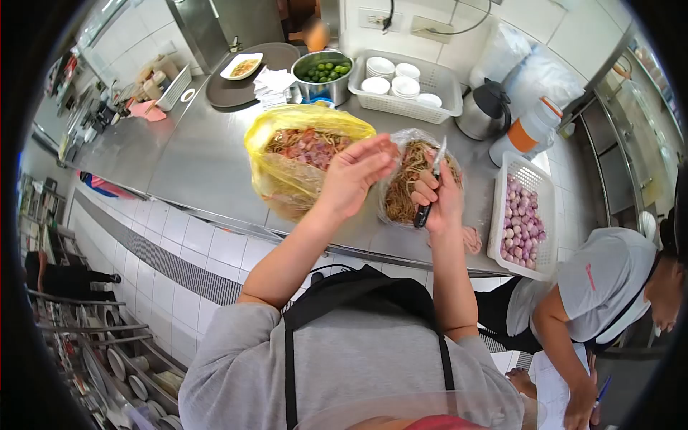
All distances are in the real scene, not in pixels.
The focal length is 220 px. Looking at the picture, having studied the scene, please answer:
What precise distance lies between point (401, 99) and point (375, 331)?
54.3 centimetres

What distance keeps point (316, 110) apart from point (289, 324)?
1.128 ft

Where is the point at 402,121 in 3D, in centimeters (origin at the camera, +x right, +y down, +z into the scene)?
(14.3, -27.4, 61.7)

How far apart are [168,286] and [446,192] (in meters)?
2.02

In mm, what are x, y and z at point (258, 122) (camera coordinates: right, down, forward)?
(-184, -172, 368)

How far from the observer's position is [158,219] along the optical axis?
54.16 inches

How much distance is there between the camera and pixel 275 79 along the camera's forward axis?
21.01 inches

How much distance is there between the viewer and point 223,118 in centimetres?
61.8

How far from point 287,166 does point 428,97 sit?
0.46 m

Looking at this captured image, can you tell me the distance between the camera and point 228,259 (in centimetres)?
131.9

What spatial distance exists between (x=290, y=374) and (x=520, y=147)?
667 mm

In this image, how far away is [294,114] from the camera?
1.236ft

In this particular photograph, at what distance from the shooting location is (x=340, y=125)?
378 millimetres

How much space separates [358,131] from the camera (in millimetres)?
377

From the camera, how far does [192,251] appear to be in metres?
1.32

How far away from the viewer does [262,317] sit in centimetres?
23.7

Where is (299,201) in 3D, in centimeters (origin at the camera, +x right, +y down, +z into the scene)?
(-9.4, -1.9, 36.8)

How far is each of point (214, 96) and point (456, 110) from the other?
0.85 meters
